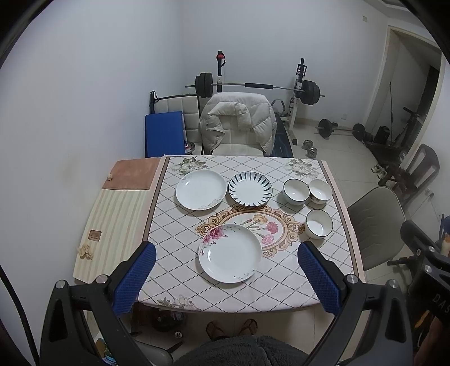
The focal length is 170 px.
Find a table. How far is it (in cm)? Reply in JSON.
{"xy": [180, 270], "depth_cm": 49.6}
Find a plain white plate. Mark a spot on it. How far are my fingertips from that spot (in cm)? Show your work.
Where the fingertips would meet: pixel (226, 236), depth ~ 13.1 cm
Plain white plate: pixel (201, 189), depth ~ 69.8 cm
Forward = object depth - fingertip depth = 69.8 - 13.1 = 56.7 cm
Right of the fingertips ~ -10.2 cm
Down from the fingertips ~ -4.2 cm
Total distance = sqrt(forward**2 + right**2 + down**2) = sqrt(56.7**2 + (-10.2)**2 + (-4.2)**2) = 57.8 cm
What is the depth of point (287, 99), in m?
2.030
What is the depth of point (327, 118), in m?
2.243
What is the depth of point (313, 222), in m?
0.593
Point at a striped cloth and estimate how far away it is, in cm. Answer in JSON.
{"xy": [112, 225], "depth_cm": 58.8}
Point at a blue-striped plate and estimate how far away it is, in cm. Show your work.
Position in the image: (250, 189)
Opposite edges: (229, 182), (271, 196)
Span in the image = sqrt((271 - 229)**2 + (196 - 182)**2) = 44 px
True span ~ 18.2 cm
Distance = focal length * true span / span in the image = 170 * 18.2 / 44 = 70.3 cm
